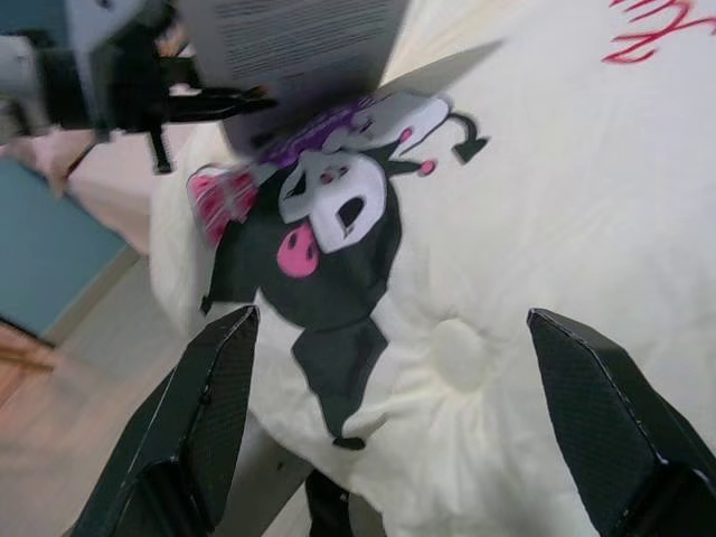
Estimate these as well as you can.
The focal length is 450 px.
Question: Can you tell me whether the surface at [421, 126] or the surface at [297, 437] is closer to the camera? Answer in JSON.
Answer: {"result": "surface at [297, 437]"}

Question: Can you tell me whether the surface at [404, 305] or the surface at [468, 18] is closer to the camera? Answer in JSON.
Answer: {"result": "surface at [404, 305]"}

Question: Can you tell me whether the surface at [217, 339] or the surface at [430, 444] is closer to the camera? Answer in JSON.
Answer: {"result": "surface at [217, 339]"}

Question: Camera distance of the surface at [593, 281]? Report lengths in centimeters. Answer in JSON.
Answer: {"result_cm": 15.7}

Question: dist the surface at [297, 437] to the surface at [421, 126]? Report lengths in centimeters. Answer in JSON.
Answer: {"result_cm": 19.0}

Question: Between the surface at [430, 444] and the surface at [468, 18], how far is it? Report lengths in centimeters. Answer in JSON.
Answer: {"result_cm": 29.5}

